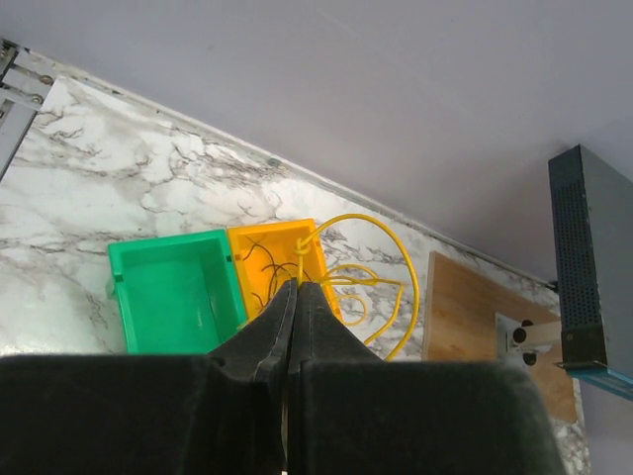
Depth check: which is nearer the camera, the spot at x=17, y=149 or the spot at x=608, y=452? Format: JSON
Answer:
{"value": "spot at x=17, y=149"}
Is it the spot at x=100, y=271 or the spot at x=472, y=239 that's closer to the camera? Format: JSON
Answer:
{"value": "spot at x=100, y=271"}
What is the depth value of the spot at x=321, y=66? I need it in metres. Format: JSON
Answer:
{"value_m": 0.441}
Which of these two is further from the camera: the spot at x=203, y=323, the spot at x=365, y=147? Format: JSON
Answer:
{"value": "spot at x=365, y=147"}
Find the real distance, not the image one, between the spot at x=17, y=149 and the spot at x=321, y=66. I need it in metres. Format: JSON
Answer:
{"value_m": 0.351}
